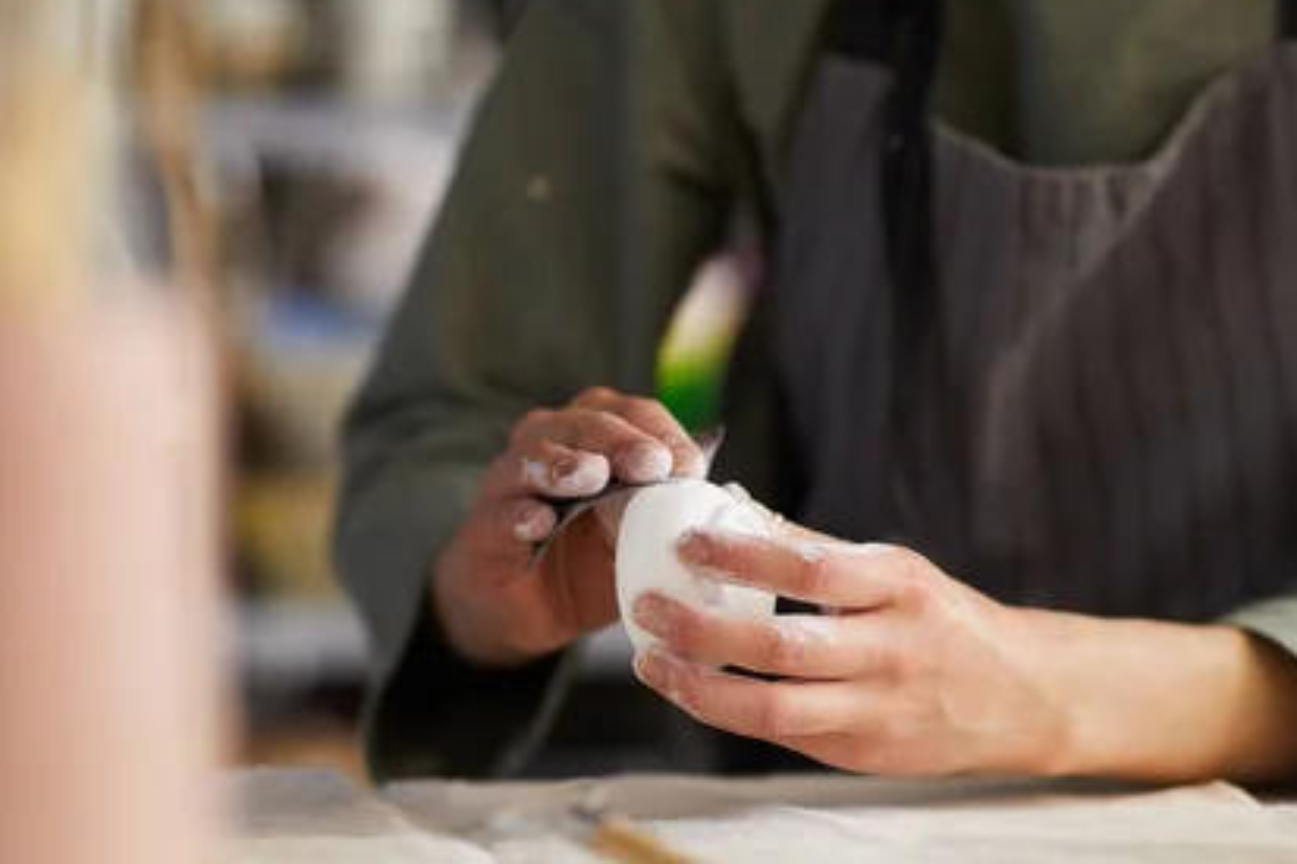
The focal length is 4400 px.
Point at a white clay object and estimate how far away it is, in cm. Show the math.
Pixel: (664, 557)
Edges: (617, 589), (758, 507)
Span in pixels = √((758 - 617)² + (589 - 507)²) = 163 px
Actual span ≈ 6.4 cm
Depth = focal length · actual span / span in pixels = 4400 · 6.4 / 163 = 172.8 cm
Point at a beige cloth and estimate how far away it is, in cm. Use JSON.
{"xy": [818, 837], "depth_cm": 166.1}
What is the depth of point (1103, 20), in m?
2.10
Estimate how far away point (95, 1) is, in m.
1.20
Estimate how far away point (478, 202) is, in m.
2.23
